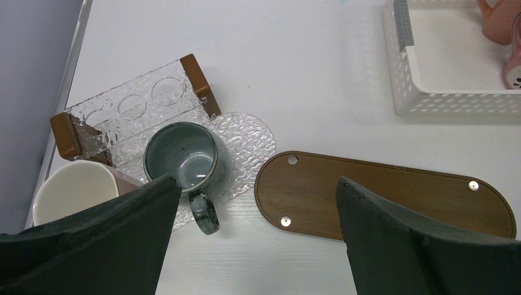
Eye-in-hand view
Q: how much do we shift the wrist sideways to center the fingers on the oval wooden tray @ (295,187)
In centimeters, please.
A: Just about 4.3 cm to the right.
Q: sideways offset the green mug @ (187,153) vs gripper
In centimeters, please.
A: From here, 9.9 cm to the left.
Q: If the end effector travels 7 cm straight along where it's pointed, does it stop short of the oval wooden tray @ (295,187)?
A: yes
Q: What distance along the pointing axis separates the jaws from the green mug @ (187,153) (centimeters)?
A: The green mug @ (187,153): 13.6 cm.
